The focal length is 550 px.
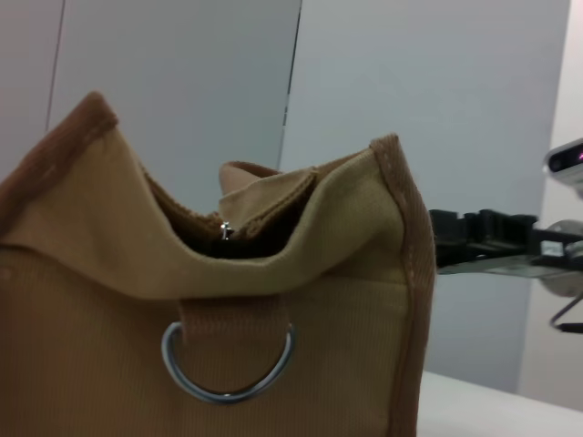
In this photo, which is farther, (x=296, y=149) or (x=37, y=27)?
(x=296, y=149)

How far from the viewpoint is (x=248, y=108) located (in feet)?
2.474

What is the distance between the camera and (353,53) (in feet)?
2.614

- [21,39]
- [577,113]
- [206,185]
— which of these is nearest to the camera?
[21,39]

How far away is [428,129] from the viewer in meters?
0.800

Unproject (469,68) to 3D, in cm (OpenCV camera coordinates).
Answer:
(26.1, -21.6, 79.4)

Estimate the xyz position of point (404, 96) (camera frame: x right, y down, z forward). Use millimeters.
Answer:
(170, -178, 799)

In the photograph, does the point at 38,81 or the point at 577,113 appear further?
the point at 577,113

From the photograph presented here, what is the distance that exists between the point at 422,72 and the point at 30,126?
531 millimetres

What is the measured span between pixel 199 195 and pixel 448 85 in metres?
0.389

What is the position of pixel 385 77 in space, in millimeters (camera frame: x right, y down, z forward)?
(144, -205, 798)

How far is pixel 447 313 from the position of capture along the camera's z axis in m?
0.801

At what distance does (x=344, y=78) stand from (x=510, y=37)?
0.783 ft

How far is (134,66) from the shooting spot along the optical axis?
1.913ft

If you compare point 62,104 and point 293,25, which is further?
point 293,25

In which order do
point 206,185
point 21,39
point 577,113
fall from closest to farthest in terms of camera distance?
point 21,39, point 206,185, point 577,113

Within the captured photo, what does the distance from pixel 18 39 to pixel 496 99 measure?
616 mm

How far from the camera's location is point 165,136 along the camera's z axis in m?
0.638

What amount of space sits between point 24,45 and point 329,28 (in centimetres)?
44.4

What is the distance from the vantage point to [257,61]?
2.470ft

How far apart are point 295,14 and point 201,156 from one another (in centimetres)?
27.5

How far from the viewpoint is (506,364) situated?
804 mm

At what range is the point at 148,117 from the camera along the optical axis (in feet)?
2.008
